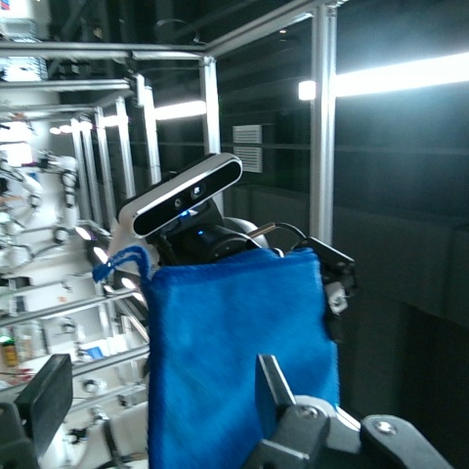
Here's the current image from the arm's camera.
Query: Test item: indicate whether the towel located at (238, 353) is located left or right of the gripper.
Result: right
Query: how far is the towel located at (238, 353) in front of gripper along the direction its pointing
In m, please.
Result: 0.079 meters
